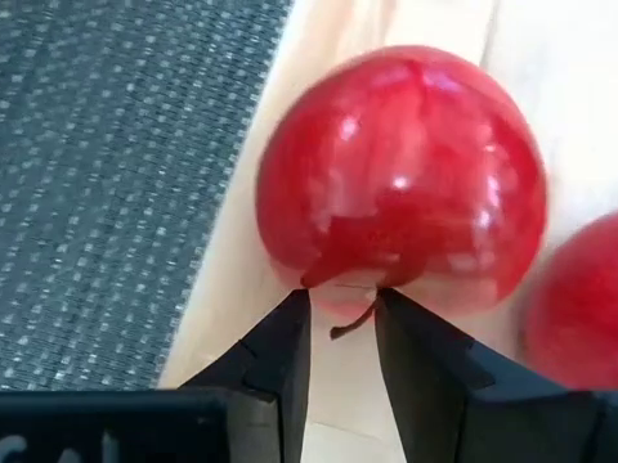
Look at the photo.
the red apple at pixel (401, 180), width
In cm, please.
7.2cm
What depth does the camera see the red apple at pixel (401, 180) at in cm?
9.2cm
